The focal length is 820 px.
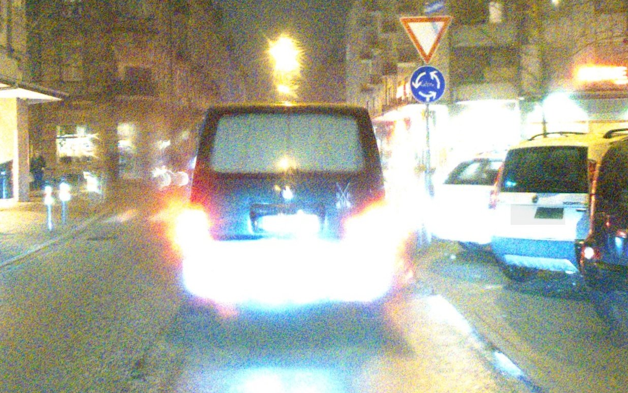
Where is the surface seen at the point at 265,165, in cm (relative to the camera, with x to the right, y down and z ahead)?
(-41, -25, 700)

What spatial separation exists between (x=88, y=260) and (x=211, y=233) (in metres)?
5.41

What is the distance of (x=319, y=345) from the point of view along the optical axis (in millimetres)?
6853

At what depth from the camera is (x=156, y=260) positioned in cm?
1172

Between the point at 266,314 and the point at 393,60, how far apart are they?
7.21m

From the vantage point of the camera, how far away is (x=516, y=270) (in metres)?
9.27

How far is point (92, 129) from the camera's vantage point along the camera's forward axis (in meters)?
46.3

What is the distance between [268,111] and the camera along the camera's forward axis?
705 cm

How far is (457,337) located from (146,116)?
4295cm

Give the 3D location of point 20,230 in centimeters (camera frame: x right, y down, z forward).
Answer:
(-559, 62, 1566)

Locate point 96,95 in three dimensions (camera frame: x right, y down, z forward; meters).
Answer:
(-12.36, -5.44, 46.37)

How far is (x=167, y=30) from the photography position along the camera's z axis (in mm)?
58281

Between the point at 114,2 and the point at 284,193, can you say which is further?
the point at 114,2

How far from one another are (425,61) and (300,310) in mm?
7310

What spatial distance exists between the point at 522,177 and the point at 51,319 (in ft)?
16.5

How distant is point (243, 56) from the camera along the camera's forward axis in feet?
21.8

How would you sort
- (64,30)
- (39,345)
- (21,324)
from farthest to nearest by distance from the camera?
1. (64,30)
2. (21,324)
3. (39,345)

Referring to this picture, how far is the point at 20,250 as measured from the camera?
12.9 meters

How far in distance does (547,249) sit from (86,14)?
41794 mm

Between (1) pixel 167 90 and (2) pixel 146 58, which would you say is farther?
(1) pixel 167 90

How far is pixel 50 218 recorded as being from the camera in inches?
618

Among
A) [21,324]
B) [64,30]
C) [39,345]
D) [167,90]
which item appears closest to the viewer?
[39,345]
